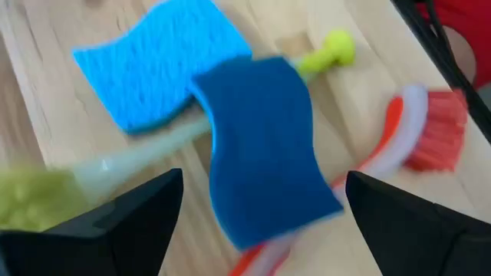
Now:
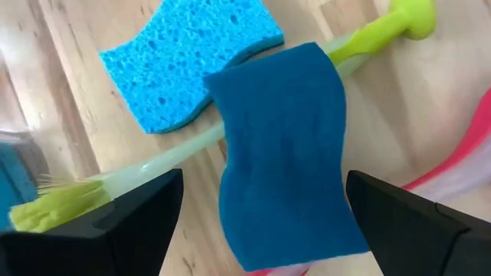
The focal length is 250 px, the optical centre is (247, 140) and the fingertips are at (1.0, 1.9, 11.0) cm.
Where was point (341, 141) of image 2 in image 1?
[311, 134]
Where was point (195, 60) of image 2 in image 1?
[176, 65]
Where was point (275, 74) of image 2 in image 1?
[253, 76]
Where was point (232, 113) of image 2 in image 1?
[218, 106]
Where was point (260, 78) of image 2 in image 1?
[241, 78]
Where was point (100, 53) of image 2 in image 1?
[75, 52]
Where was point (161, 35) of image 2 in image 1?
[144, 42]
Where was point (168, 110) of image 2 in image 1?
[148, 108]
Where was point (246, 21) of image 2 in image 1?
[223, 40]
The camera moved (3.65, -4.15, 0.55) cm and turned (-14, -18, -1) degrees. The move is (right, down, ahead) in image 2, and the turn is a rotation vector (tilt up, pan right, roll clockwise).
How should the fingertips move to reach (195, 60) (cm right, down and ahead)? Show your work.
In image 1: (176, 65)
Lens distortion: small
Corrected for the turn = (176, 65) rotated by (14, 18, 1) degrees = (255, -5)
Parallax in y = -5 − 60 = -65 px
Pixels from centre = -5 − 140 = -145 px
Depth = (focal length × move down − pixels from centre × move ahead) ÷ parallax = (250 × (-4.15) − (-145) × 0.55) ÷ (-65) = (-1037.5 − (-79.75)) ÷ (-65) = -957.75 ÷ (-65) = 14.7 cm
Right of the camera = (x − centre x) × depth ÷ focal length = (195 − 247) × 14.7 ÷ 250 = -3.1 cm
Down from the camera = (y − centre y) × depth ÷ focal length = (60 − 140) × 14.7 ÷ 250 = -4.7 cm
Offset = (right, down, depth) − fingertips = (-3.1, -4.7, 14.7) − (1.0, 1.9, 11.0) = (-4.1, -6.6, 3.7) cm
Would the fingertips close on that exact spot? no
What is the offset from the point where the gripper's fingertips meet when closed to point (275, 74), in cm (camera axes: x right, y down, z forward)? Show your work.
In image 1: (253, 76)
Lens distortion: small
Corrected for the turn = (253, 76) rotated by (14, 18, 1) degrees = (342, -1)
Parallax in y = -1 − 74 = -75 px
Pixels from centre = -1 − 140 = -141 px
Depth = (focal length × move down − pixels from centre × move ahead) ÷ parallax = (250 × (-4.15) − (-141) × 0.55) ÷ (-75) = (-1037.5 − (-77.55)) ÷ (-75) = -959.95 ÷ (-75) = 12.8 cm
Right of the camera = (x − centre x) × depth ÷ focal length = (275 − 247) × 12.8 ÷ 250 = 1.4 cm
Down from the camera = (y − centre y) × depth ÷ focal length = (74 − 140) × 12.8 ÷ 250 = -3.4 cm
Offset = (right, down, depth) − fingertips = (1.4, -3.4, 12.8) − (1.0, 1.9, 11.0) = (0.4, -5.3, 1.8) cm
Would the fingertips close on that exact spot? no
